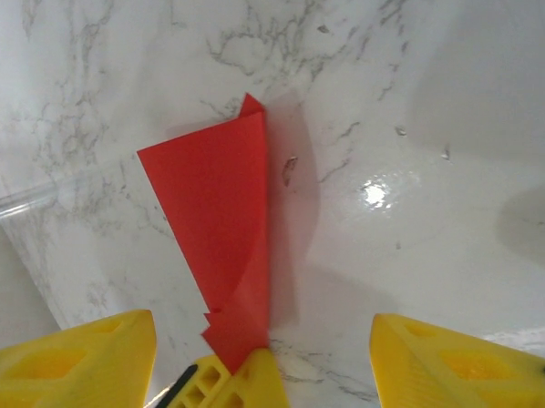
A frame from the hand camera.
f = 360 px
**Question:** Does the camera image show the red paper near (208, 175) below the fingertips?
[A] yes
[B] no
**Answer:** B

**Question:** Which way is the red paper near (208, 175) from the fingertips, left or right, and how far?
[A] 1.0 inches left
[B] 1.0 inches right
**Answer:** A

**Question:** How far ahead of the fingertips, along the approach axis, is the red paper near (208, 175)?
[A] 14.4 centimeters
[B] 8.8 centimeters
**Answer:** B

